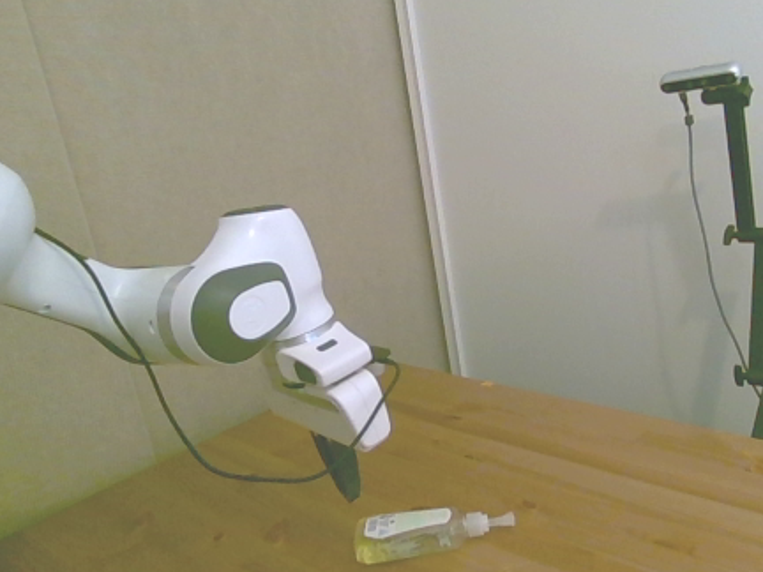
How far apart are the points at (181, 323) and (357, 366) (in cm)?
17.0
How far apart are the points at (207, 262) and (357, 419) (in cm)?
20.5
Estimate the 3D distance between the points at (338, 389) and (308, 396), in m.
0.084
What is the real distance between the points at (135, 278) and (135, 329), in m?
0.054
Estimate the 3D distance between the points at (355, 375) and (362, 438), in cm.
6.3
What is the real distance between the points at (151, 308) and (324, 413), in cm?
20.4
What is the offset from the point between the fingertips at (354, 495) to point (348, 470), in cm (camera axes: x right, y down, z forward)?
-0.1, -3.5, -2.5
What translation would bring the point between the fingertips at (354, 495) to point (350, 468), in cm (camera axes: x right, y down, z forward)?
0.0, -3.7, -2.4
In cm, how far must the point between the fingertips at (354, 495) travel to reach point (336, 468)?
4.6
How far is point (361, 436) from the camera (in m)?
0.687
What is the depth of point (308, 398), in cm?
75.0
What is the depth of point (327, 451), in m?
0.780
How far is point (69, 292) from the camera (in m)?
0.608
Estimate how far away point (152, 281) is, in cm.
64.6
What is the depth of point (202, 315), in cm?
59.7
